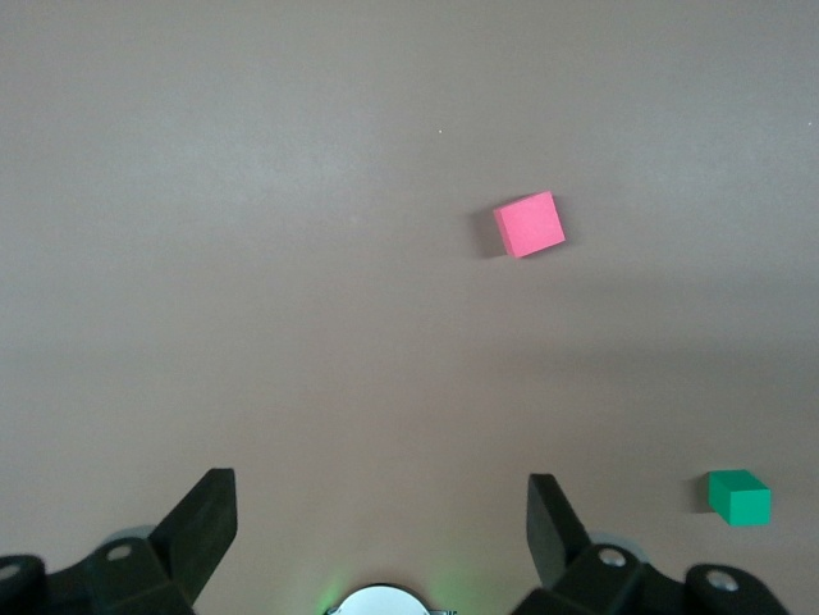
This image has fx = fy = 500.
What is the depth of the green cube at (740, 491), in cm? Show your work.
Real size ≈ 6.8 cm
Edge pixels: (740, 470), (740, 524)
Size in pixels = 524 - 470 = 54 px
Depth = focal length × real size / size in pixels = 500 × 6.8 / 54 = 63.0 cm
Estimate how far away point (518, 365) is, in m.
0.652
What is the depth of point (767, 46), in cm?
56.4
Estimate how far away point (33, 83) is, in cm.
60.7
